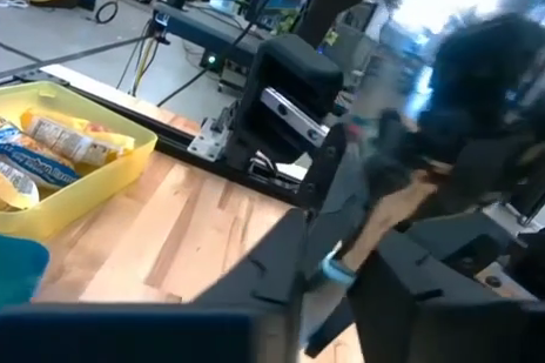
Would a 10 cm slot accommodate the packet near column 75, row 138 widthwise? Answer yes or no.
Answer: yes
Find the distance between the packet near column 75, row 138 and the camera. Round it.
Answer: ~17 in
